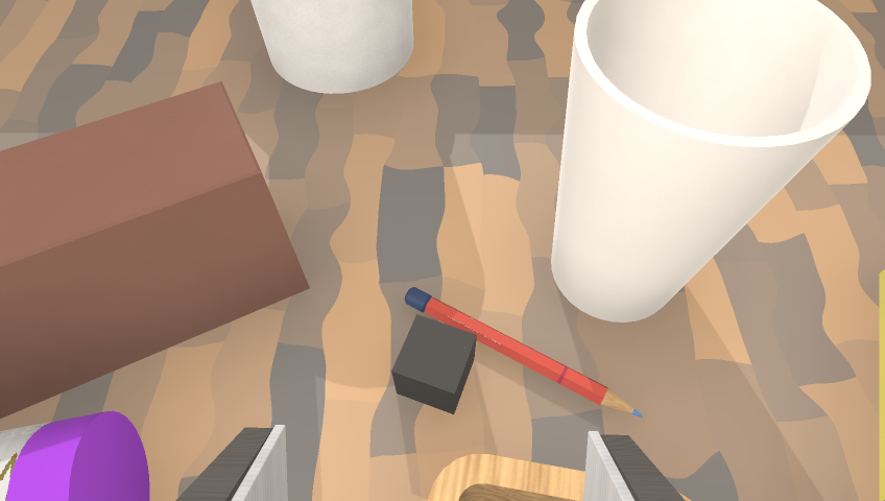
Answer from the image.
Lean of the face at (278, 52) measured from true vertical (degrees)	1
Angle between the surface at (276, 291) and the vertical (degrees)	0
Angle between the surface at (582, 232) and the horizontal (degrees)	85
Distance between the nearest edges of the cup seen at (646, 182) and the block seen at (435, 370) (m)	0.04
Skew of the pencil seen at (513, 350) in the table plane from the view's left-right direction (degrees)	30
